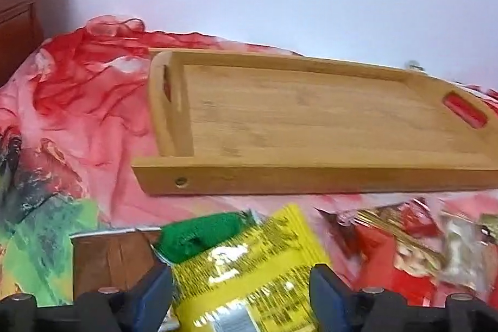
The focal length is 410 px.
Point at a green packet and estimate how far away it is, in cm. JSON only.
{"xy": [203, 233], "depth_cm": 21.4}
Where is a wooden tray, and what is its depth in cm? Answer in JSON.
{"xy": [301, 114], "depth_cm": 38.1}
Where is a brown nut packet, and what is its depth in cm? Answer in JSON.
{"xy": [105, 261], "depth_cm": 20.0}
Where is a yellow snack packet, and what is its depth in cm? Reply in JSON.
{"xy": [246, 288], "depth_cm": 18.1}
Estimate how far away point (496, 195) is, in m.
0.314
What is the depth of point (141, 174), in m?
0.250
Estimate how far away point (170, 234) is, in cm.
21.6
